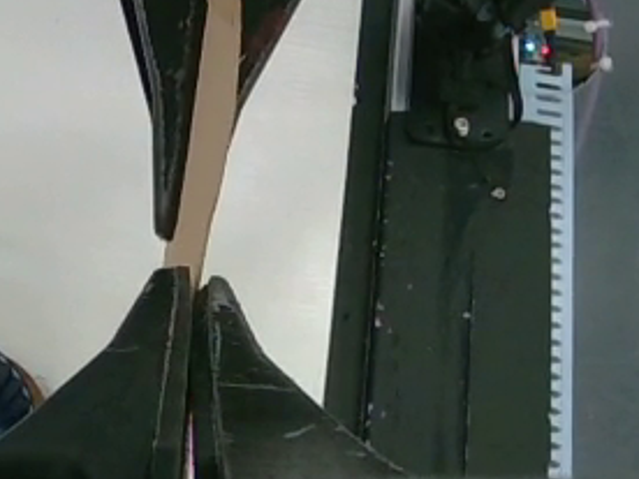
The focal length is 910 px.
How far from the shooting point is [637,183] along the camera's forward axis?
0.664m

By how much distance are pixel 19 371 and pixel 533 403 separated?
337mm

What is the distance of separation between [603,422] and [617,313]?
0.238ft

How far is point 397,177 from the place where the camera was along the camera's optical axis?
633 mm

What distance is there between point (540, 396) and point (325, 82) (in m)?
0.254

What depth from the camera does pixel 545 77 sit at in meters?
0.676

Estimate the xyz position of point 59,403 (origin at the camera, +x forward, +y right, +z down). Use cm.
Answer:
(9.1, -2.7, 1.7)

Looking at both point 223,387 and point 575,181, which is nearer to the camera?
point 223,387

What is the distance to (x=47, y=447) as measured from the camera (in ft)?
0.251

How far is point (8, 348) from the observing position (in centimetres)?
55.6

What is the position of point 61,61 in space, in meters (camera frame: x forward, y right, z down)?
(0.617, -0.182, -0.126)

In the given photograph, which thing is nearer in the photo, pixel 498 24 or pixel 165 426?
pixel 165 426

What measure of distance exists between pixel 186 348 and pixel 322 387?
0.486 m

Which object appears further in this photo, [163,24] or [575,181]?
[575,181]

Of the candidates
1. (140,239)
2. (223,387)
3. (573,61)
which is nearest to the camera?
(223,387)

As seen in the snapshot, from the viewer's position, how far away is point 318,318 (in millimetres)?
600

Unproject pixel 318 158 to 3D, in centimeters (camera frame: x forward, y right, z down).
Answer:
(63.1, -0.2, -5.6)

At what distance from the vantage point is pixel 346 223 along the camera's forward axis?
2.040 feet

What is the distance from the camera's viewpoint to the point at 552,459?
597mm

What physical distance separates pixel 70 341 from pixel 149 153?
0.452ft

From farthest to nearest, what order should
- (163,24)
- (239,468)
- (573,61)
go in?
1. (573,61)
2. (163,24)
3. (239,468)

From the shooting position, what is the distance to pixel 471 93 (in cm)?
65.1

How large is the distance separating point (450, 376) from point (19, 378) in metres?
0.294
